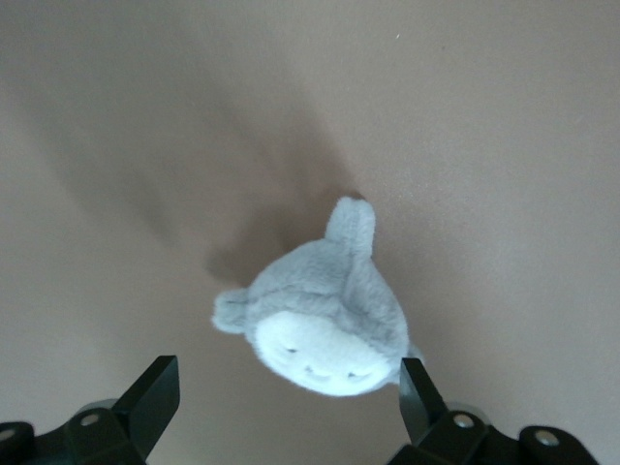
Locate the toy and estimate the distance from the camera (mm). (320, 309), 168 mm
